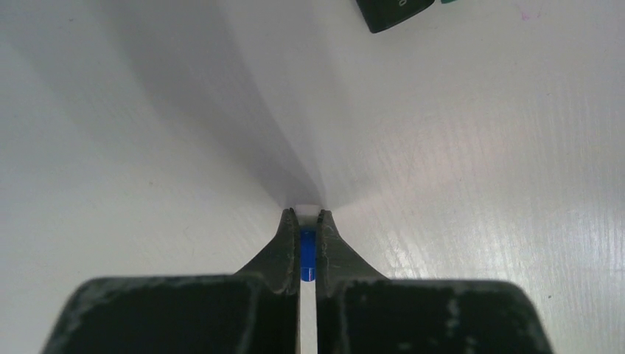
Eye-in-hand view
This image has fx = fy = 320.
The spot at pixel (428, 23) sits 0.117 meters from the camera.
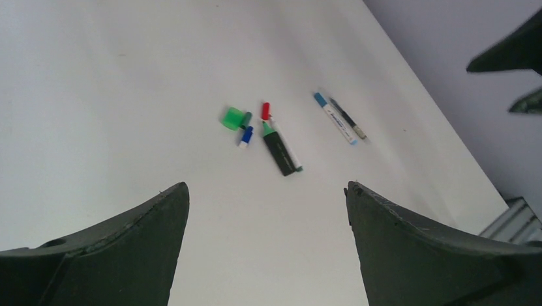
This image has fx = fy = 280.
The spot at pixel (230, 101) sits 0.470 meters from the camera.
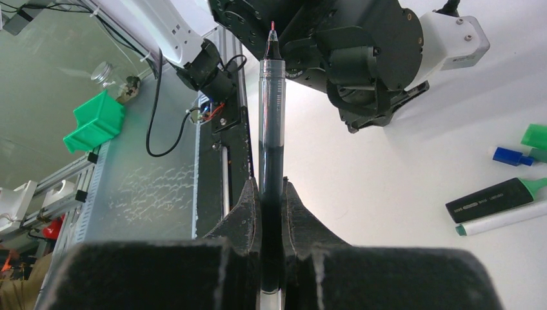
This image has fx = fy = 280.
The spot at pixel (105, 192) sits 0.689 meters from the camera.
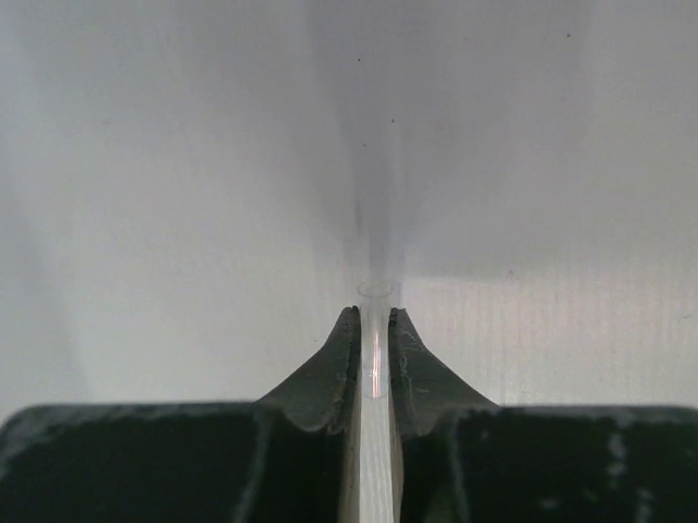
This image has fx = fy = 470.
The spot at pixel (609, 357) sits 0.154 meters from the camera.
